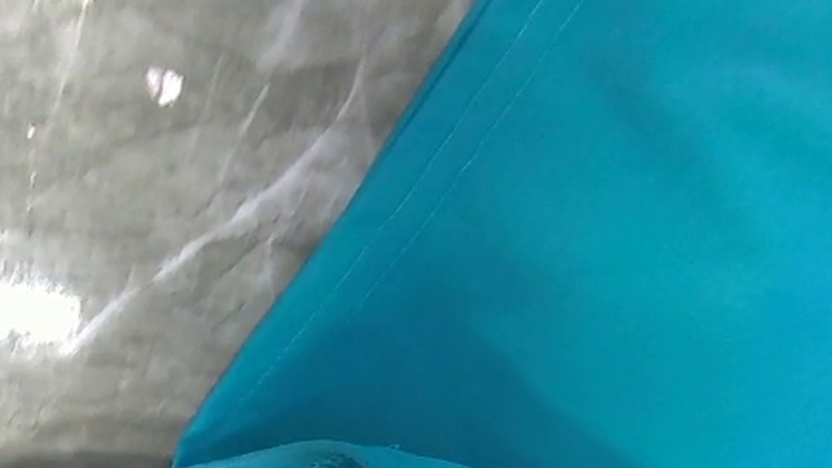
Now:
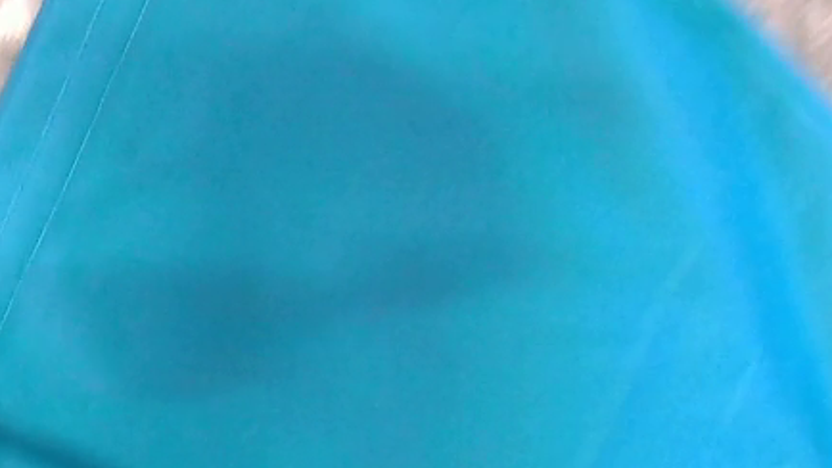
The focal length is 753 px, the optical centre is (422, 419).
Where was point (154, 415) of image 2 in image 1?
out of view
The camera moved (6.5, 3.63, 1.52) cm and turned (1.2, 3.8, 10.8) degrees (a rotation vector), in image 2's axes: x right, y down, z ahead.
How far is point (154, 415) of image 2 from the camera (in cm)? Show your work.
Match in image 1: out of view, so can't triangulate
Depth by eye ≈ 21.2 cm
